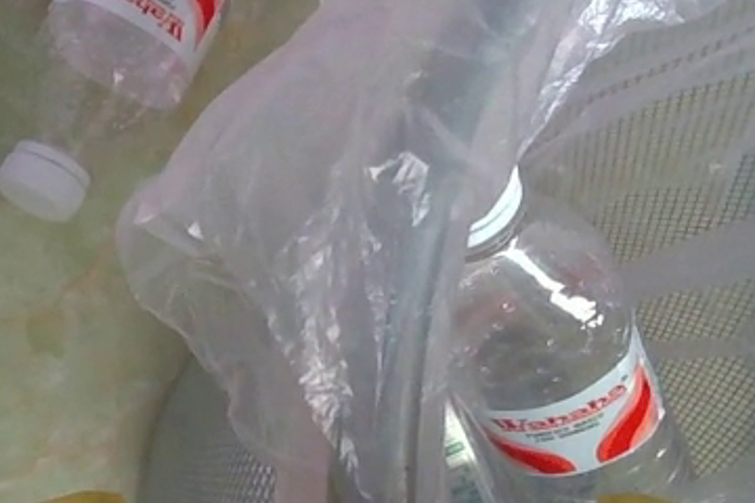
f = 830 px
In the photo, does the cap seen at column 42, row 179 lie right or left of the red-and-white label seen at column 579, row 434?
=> Left
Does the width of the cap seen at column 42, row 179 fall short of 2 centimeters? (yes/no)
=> No
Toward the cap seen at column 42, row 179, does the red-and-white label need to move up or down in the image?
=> Up
